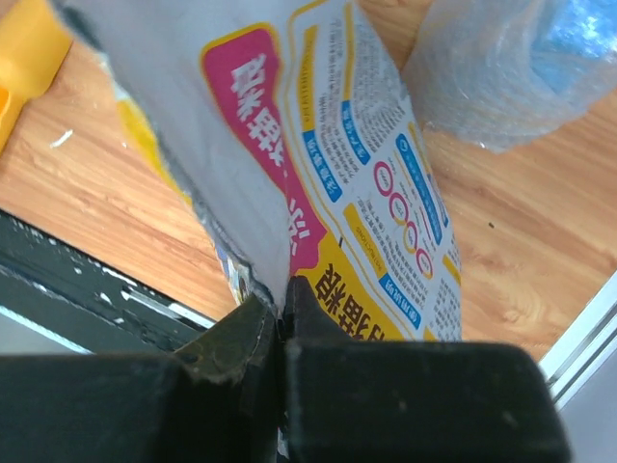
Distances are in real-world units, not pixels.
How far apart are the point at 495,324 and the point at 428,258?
0.699ft

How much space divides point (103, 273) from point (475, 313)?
16.10 inches

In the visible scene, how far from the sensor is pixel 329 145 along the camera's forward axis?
19.0 centimetres

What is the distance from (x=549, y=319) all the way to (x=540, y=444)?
44.8 centimetres

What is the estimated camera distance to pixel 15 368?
3.3 cm

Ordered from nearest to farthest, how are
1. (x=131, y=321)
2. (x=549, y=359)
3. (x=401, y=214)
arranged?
1. (x=401, y=214)
2. (x=549, y=359)
3. (x=131, y=321)

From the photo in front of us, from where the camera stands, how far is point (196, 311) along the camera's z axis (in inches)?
18.45

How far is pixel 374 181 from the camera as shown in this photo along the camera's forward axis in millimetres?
221

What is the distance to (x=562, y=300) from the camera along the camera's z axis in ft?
1.32

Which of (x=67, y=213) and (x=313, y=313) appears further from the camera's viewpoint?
(x=67, y=213)

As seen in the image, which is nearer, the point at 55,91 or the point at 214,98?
the point at 214,98

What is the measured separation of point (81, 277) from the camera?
0.48m

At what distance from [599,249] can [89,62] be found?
518 mm

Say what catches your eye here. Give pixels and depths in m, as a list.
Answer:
- yellow scoop [10,68]: 0.370 m
- printed foil bag [333,145]: 0.193 m

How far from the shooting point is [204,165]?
10.2cm

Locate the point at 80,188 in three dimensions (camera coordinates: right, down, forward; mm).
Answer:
(-247, -46, 442)

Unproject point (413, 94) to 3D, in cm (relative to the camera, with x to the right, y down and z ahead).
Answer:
(8.7, -11.5, 34.5)

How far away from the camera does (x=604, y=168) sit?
361mm
